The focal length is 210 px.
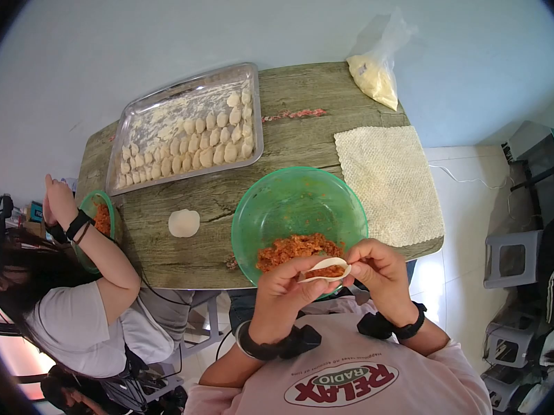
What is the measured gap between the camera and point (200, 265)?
17.63 inches

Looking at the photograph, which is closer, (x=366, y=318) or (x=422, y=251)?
(x=366, y=318)

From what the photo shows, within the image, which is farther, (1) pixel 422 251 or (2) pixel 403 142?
(2) pixel 403 142

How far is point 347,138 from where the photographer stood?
1.487 ft

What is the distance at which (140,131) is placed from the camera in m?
0.559

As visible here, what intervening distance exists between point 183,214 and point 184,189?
65 millimetres

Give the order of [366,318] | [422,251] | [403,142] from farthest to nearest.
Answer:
[403,142] > [422,251] > [366,318]

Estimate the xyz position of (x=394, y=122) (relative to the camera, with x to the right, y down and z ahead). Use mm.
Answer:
(302, -220, 458)

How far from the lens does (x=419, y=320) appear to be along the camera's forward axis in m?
0.218

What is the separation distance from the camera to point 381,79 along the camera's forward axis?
44.0 cm

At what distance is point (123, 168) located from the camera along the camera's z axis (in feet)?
1.675

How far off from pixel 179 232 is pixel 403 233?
0.506 metres

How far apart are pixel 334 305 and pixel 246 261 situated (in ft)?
0.729

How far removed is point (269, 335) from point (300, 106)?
502 mm

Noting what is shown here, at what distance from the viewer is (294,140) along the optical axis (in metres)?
0.479

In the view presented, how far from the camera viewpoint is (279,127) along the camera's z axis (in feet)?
1.615

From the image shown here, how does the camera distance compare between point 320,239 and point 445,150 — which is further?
point 445,150

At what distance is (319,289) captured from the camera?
0.227 meters

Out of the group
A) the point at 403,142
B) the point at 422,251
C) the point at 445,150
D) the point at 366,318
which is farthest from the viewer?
the point at 445,150

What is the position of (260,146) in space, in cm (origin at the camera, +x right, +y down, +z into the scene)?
(-3.5, -12.7, 43.2)

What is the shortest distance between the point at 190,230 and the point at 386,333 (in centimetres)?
44.4

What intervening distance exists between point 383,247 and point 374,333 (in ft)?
0.491

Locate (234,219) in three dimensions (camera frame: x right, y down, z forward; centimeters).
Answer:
(-7.5, 2.2, 37.6)
